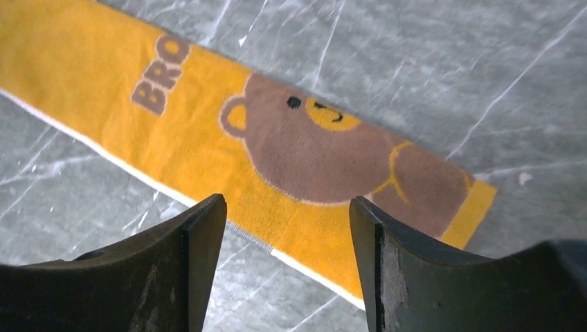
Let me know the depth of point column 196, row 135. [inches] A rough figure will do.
roughly 10 in
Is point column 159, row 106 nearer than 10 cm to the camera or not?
no
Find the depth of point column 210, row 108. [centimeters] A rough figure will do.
roughly 27 cm
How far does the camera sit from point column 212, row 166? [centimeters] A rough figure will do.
roughly 26 cm
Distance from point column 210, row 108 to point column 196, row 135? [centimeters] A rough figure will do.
roughly 3 cm
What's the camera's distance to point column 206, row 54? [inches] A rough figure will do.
roughly 11 in
